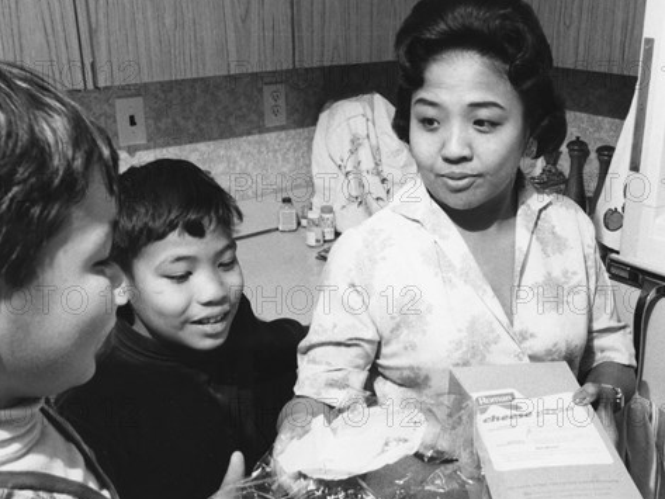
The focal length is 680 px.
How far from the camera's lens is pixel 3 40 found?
1.27 meters

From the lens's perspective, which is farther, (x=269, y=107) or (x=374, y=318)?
(x=269, y=107)

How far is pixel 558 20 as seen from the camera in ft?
5.26

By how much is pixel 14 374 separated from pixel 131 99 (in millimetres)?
1419

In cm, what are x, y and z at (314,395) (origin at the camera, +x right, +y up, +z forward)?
(-3, -21, 96)

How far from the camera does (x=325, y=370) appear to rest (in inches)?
38.1

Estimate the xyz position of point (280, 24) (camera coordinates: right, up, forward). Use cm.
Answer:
(-12, 54, 165)

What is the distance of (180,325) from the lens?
3.39 feet

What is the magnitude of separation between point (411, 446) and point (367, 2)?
1.39m

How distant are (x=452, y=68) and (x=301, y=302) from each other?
69 centimetres

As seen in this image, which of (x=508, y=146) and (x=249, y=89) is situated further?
(x=249, y=89)

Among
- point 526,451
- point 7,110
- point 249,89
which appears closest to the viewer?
point 7,110

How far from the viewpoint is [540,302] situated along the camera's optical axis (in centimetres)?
103

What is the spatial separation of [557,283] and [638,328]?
0.89ft

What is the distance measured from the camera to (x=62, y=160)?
1.58ft

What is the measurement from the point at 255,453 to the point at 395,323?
346 mm

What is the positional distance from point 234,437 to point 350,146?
106 centimetres

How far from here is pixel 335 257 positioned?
1.01 metres

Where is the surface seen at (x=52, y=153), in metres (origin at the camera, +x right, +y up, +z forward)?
(-0.19, 0.07, 0.48)

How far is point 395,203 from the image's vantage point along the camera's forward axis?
3.46ft

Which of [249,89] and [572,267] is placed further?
[249,89]

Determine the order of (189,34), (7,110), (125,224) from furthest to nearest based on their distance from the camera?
(189,34) → (125,224) → (7,110)

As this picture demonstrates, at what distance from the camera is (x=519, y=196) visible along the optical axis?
43.9 inches
